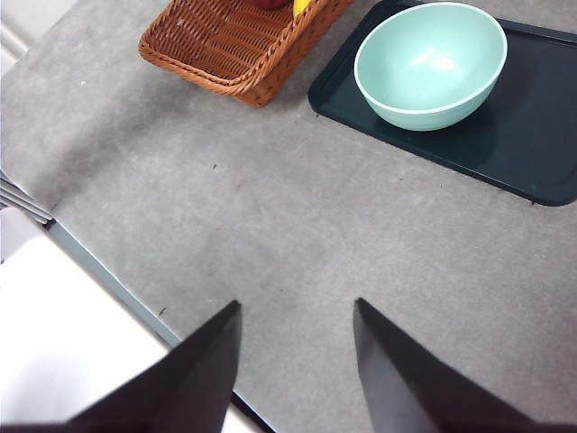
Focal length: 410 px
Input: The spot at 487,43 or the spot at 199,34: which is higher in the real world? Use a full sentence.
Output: The one that's higher is the spot at 487,43.
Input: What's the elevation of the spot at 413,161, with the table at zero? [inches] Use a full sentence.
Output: The spot at 413,161 is 0.0 inches above the table.
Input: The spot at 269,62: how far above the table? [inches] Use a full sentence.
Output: Relative to the table, the height of the spot at 269,62 is 2.4 inches.
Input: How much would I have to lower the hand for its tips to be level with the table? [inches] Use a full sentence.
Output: The tool tip's height over the table is 8.0 inches.
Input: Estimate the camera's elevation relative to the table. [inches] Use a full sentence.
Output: The lens's height over the table is 12.6 inches.
